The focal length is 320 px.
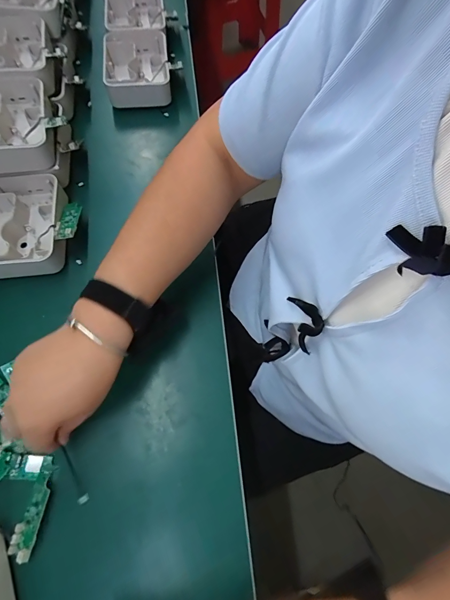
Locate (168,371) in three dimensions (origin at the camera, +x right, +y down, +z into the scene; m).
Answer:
(-0.076, 0.096, 0.436)

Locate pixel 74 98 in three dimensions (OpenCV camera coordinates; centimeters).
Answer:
(-23.4, -31.4, 48.4)

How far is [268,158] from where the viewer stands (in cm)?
29.6

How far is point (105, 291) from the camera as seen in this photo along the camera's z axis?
287 mm

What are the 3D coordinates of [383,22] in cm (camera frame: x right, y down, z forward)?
(9.4, -16.3, 18.2)

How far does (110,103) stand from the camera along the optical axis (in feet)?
1.62

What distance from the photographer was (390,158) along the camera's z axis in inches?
7.73

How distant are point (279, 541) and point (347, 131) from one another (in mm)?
910

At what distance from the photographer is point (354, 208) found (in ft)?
0.73

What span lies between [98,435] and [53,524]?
90 mm

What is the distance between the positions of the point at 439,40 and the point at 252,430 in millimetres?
507

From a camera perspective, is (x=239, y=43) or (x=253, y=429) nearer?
(x=253, y=429)

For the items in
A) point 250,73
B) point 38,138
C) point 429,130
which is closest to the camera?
point 429,130

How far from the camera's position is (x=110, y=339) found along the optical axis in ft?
0.93

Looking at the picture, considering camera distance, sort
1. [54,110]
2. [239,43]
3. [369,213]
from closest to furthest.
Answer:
[369,213] < [54,110] < [239,43]

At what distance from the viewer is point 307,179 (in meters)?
0.25

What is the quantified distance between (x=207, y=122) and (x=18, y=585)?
0.48m

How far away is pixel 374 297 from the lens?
0.22m

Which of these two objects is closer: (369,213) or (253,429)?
(369,213)

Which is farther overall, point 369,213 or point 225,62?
point 225,62

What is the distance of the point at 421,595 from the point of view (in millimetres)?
290

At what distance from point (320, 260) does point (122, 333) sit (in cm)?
18.0
